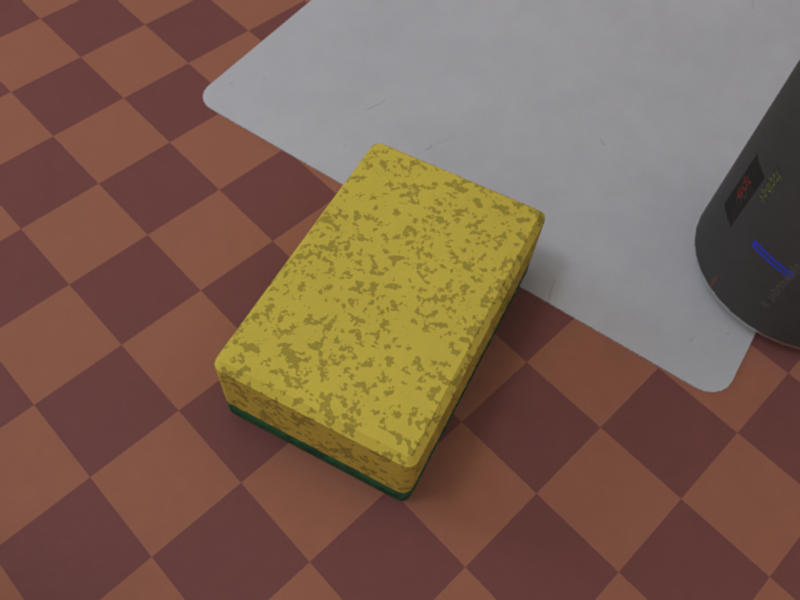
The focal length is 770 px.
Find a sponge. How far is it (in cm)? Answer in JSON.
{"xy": [381, 318], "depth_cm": 20.2}
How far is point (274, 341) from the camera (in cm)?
19.6
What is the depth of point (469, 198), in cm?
22.4
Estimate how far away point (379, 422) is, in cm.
18.6
